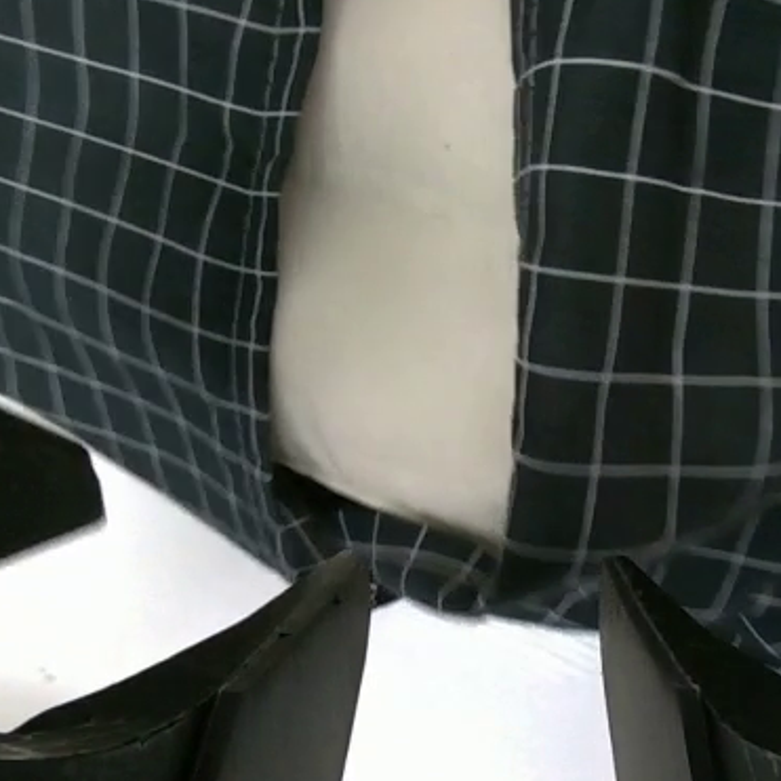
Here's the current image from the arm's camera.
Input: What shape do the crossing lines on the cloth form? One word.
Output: Squares
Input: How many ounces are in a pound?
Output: There are 16 ounces in a pound.
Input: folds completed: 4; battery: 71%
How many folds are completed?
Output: 4 folds
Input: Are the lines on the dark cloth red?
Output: No, the lines on the dark cloth are white or light grey.
Input: Estimate how far the spot located at 401,285 sits to the left or right of the gripper tips. Answer in a sentence.
Output: Compared with the fingertips, the spot located at 401,285 sits off to the side by 19 mm to the left.
Input: How far forward is the spot located at 401,285, measured from the fingertips along where the gripper points? Answer in a sentence.
Output: Looking down the gripper's axis, the fingertips are behind the spot located at 401,285 by 66 mm.
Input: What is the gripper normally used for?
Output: It is used for grasping and holding objects.
